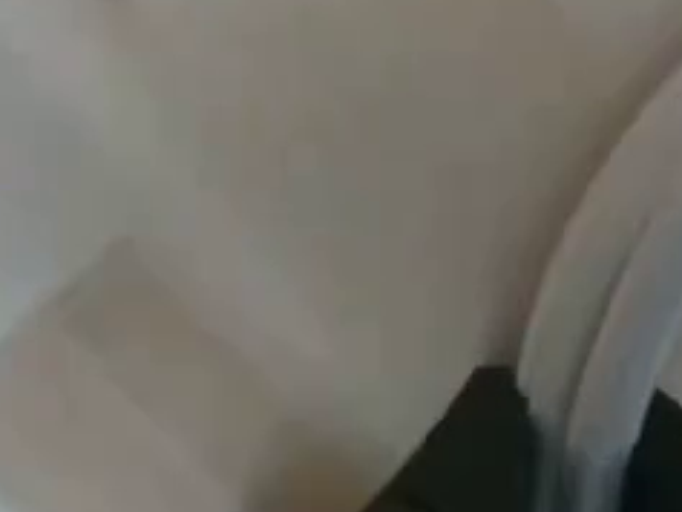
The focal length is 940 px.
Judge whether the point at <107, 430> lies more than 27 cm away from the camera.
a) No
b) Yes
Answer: a) No
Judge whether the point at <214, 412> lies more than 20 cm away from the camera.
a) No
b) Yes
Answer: a) No
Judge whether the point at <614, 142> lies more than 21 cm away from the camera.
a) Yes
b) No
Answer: b) No
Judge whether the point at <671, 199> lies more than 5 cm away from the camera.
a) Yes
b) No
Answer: a) Yes
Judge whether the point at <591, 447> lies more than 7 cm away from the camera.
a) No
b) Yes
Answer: b) Yes
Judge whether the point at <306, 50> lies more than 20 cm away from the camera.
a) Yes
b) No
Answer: b) No
